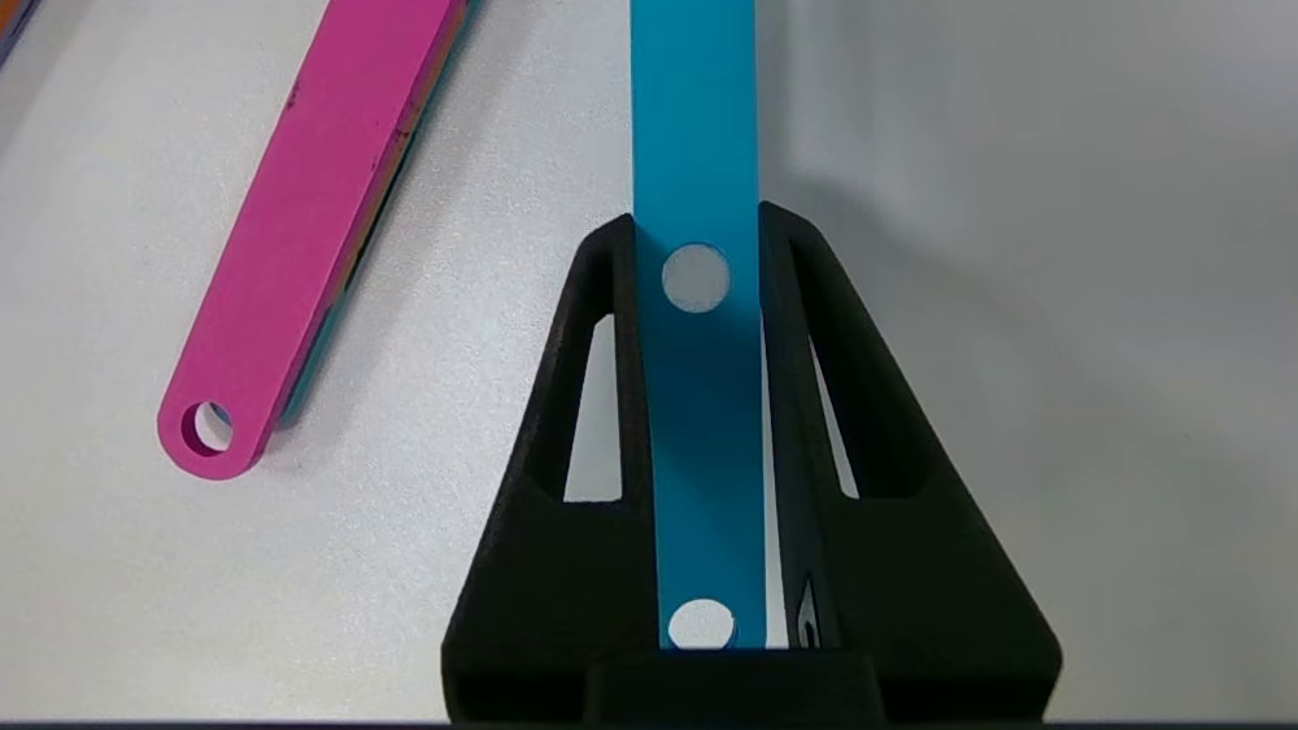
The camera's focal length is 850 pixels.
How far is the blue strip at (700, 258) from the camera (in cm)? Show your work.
True span ≈ 1.8 cm
Edges: (635, 262), (758, 256)
Span in pixels = √((758 - 635)² + (262 - 256)²) = 123 px
Depth = focal length · true span / span in pixels = 850 · 1.8 / 123 = 12.4 cm
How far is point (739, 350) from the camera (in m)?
0.125
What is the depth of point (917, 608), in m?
0.074
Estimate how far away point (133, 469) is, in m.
0.160
